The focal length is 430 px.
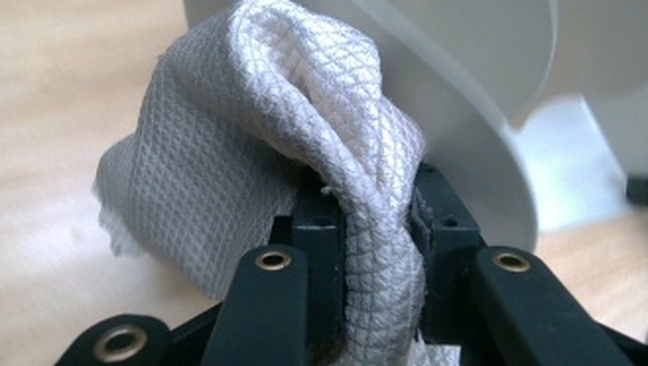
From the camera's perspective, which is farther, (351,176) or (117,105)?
(117,105)

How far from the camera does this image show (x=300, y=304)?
63 millimetres

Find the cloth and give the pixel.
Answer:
(243, 130)

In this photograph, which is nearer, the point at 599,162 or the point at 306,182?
the point at 306,182

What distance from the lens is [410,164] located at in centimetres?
9.4

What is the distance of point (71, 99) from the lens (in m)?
0.250

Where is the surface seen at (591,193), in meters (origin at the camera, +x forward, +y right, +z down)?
(0.285, 0.180, 0.007)

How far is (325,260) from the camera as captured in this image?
0.259 ft

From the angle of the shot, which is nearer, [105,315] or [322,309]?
[322,309]

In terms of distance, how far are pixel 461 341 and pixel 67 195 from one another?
221 millimetres

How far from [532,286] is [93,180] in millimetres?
231

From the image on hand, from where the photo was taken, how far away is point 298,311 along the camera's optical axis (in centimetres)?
6.2

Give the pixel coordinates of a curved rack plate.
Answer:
[459, 81]

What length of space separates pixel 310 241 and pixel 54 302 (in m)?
0.188

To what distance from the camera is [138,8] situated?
0.283m

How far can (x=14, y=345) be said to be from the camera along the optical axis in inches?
7.81

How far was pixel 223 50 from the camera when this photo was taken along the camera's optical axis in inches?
3.66

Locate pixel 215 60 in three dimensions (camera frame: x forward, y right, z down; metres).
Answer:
(0.095, -0.024, -0.028)

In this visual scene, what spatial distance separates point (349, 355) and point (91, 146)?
21.4cm
